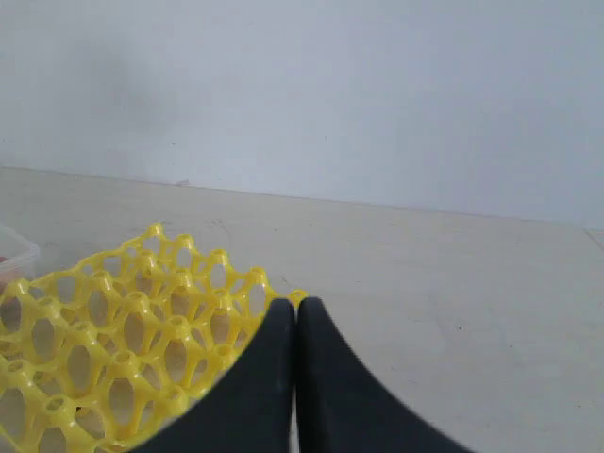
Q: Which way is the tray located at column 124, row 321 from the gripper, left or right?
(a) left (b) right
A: (a) left
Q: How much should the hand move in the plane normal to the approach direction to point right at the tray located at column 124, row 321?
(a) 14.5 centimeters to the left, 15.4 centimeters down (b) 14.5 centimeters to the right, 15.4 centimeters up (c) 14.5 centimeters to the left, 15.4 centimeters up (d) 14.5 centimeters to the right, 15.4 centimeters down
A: (a) 14.5 centimeters to the left, 15.4 centimeters down
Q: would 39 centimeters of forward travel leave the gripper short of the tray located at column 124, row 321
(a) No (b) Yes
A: (a) No
